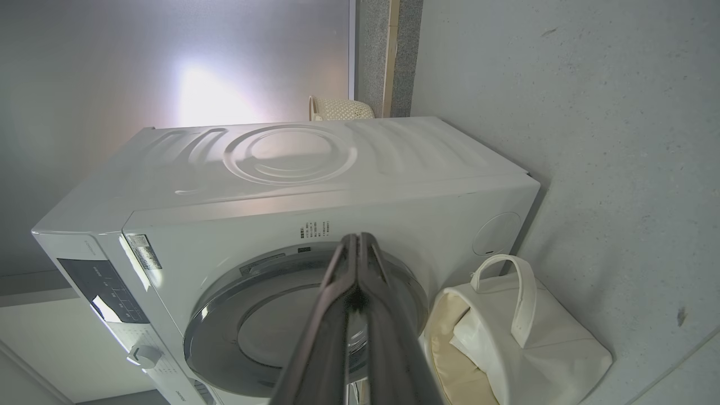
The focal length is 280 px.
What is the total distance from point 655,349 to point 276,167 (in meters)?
0.647

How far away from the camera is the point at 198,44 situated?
977mm

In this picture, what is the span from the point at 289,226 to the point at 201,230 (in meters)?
0.117

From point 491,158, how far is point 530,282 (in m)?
0.277

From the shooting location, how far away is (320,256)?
0.431 meters

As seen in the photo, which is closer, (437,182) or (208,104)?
(437,182)

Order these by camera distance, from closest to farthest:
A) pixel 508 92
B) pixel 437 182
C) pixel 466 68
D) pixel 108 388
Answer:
pixel 437 182 → pixel 508 92 → pixel 466 68 → pixel 108 388

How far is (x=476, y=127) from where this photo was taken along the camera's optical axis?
65.6 cm

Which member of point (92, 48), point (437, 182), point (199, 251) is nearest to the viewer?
point (199, 251)

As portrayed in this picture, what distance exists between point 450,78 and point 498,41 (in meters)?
0.165

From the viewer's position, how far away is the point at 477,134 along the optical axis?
65.7 centimetres

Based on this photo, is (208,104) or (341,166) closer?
(341,166)

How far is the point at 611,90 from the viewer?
0.390 metres

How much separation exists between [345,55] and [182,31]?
58.8 cm

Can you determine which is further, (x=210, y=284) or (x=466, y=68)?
(x=466, y=68)

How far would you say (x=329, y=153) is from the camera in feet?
1.847

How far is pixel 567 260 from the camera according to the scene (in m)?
0.479

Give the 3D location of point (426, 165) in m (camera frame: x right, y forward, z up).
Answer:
(0.131, 0.529, 0.065)

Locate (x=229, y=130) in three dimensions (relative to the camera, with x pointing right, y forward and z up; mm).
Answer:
(-298, 639, 159)

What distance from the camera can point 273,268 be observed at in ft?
1.393

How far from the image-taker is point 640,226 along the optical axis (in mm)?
374

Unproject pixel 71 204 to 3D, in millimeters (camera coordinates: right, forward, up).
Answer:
(-426, 393, -8)

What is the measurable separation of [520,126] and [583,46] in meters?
0.161
